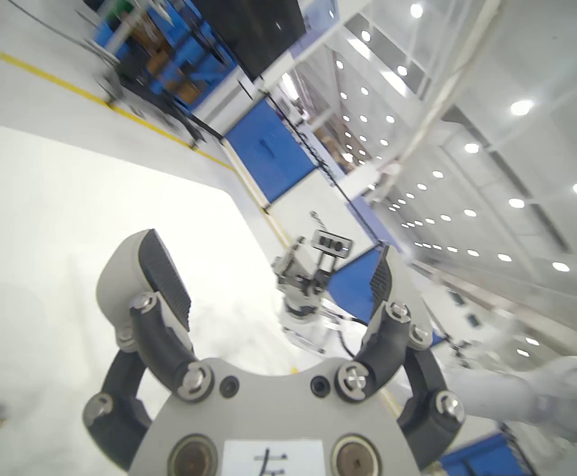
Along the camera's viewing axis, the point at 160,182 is 0.50 m out.
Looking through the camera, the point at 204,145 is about 2.90 m away.
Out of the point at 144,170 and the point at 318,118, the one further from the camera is the point at 318,118.
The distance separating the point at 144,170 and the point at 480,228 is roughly 7.31 m.
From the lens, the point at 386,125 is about 5.38 m away.
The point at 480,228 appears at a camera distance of 5.30 m.
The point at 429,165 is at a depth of 5.47 m.
